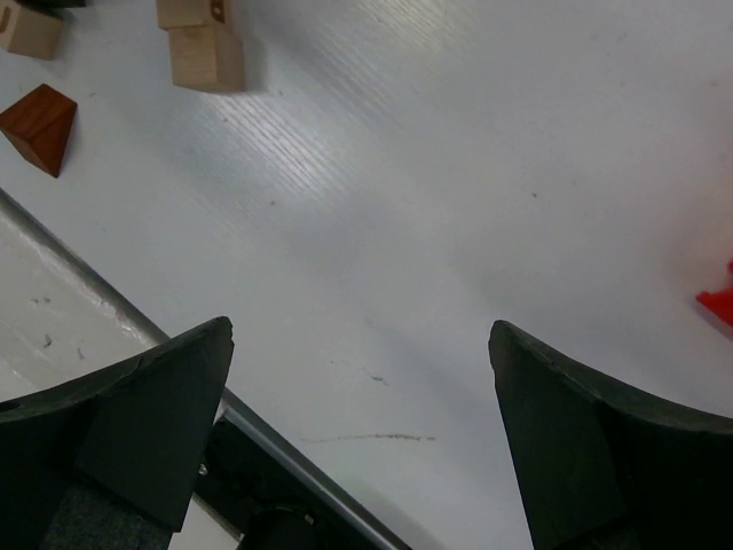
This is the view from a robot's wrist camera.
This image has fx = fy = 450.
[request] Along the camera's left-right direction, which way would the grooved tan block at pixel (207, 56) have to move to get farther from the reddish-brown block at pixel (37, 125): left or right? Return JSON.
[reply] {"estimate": "right"}
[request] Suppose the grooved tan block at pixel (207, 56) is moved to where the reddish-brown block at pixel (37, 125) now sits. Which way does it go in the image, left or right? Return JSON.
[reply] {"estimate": "left"}
